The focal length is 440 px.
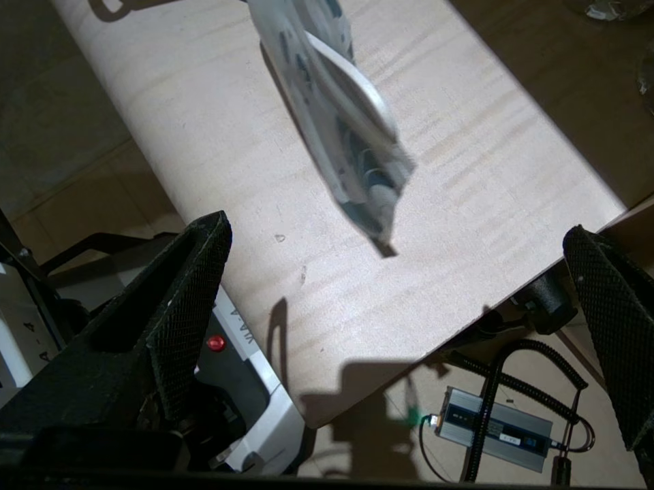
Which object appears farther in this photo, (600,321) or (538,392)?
(538,392)

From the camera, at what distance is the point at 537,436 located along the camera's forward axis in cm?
85.6

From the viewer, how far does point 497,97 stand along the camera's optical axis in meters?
0.250

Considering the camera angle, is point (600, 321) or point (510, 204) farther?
point (510, 204)

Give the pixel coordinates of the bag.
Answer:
(334, 116)

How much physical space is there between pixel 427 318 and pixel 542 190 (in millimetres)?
96

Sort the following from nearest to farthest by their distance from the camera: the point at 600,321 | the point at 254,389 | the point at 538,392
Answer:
the point at 600,321, the point at 254,389, the point at 538,392

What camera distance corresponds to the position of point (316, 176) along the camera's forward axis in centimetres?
24.6

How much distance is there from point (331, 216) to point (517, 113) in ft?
0.405

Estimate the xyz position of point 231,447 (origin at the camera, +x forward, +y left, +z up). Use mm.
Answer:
(744, 156, -337)

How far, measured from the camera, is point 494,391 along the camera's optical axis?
881 mm

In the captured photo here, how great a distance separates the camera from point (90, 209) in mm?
1068

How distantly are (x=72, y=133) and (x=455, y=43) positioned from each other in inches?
44.04

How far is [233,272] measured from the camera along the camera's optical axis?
0.794 ft

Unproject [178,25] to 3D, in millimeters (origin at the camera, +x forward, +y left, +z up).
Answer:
(276, 90, 134)

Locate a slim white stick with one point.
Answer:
(350,81)

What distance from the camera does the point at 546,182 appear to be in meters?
0.236

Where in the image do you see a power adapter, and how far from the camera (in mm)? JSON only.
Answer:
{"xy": [496, 429], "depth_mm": 864}

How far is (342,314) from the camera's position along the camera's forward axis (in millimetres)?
226

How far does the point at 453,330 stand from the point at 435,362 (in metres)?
0.755
